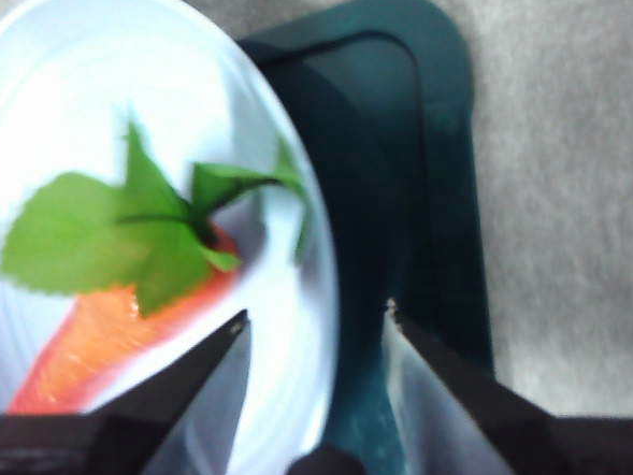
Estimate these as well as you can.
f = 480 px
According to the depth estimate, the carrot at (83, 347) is 15.9 cm from the camera.
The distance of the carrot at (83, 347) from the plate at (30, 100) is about 10.1 cm.
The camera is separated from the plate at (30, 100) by 18.9 cm.
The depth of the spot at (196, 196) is 12.0 cm.
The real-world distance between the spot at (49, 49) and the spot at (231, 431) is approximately 14.6 cm.
